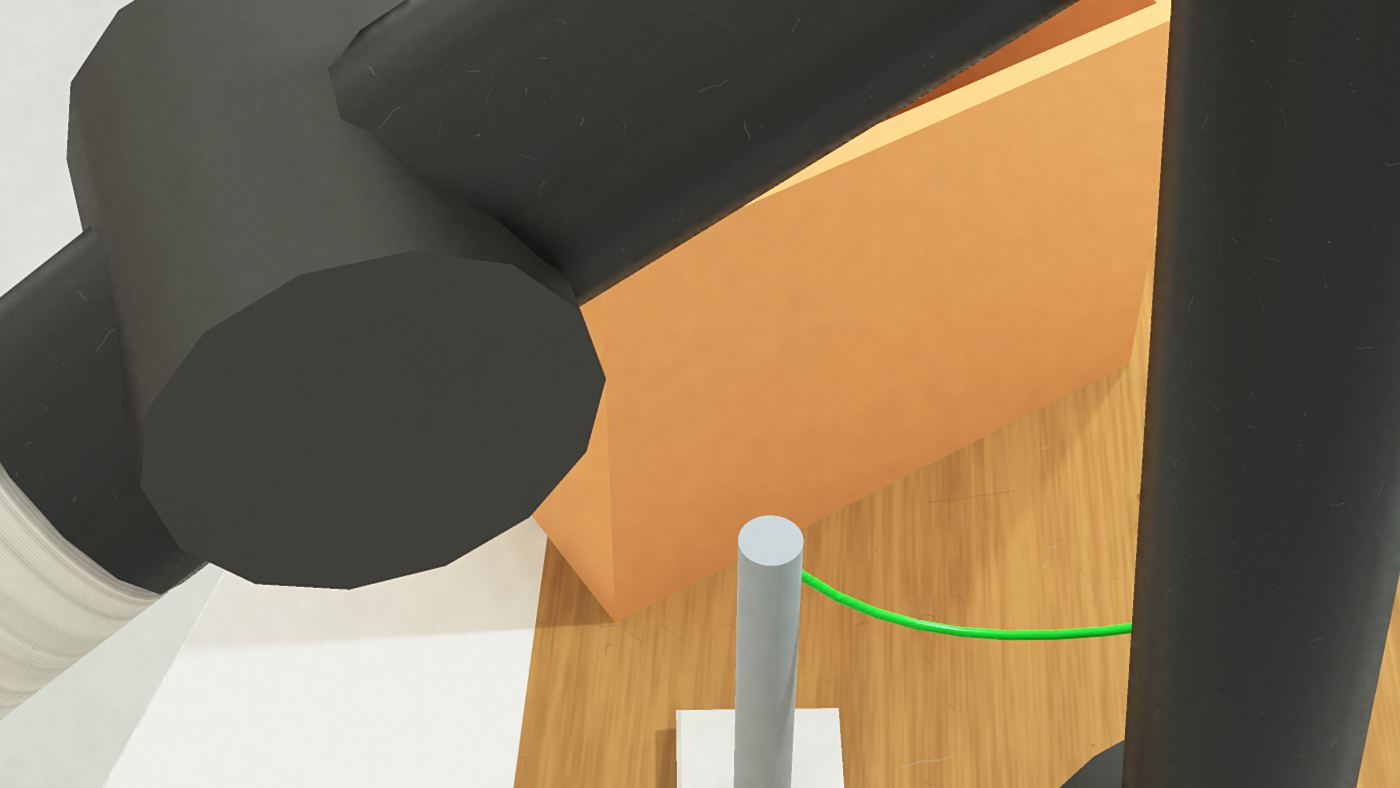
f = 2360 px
Question: Compute the depth of pixel (707, 484) in camera coordinates.
Answer: 103.3 centimetres

Question: Pixel (1187, 564) and pixel (604, 181): which one is nearer to the camera?
Answer: pixel (604, 181)

Question: More than 80 centimetres between the camera and pixel (1235, 432)?
Answer: nope

Question: Guess how far pixel (1372, 766) is from the lens.
Answer: 100.9 centimetres

